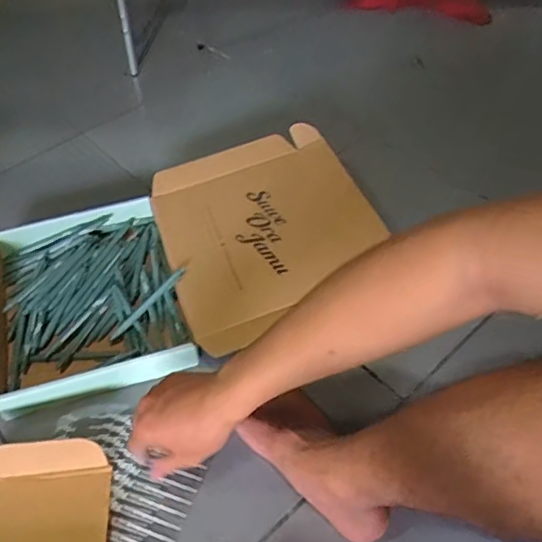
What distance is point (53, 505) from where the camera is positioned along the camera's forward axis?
59.8cm

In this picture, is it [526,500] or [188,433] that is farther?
[188,433]

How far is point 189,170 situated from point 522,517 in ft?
2.303

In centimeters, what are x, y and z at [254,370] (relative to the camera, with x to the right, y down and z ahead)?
(-1.4, 8.4, 45.5)

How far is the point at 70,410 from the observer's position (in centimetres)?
67.5

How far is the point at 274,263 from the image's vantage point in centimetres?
74.6

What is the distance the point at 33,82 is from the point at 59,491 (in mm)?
1163

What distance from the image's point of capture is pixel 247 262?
2.492ft

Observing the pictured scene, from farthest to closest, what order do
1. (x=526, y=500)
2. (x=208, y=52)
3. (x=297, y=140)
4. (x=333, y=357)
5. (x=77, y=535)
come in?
1. (x=208, y=52)
2. (x=297, y=140)
3. (x=77, y=535)
4. (x=333, y=357)
5. (x=526, y=500)

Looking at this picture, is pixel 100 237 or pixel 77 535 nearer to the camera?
pixel 77 535

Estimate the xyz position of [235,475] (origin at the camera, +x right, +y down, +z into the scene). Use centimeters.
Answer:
(-4.2, 23.9, 62.5)

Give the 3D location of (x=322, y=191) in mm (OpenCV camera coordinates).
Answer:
(77, -119, 804)

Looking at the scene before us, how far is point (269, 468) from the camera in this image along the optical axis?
621mm

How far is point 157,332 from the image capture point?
74.2 centimetres

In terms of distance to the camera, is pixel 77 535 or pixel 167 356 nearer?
pixel 77 535

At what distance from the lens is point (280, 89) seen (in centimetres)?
133.4

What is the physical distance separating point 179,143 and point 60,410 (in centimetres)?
76.6

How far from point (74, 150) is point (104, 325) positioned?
39.7 centimetres

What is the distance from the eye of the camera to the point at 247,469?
628 mm

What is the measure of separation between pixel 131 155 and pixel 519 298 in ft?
3.540

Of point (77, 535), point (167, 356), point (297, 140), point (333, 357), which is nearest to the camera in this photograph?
point (333, 357)

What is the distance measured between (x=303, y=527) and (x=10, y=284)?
549 millimetres

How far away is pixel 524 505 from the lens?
1.042ft
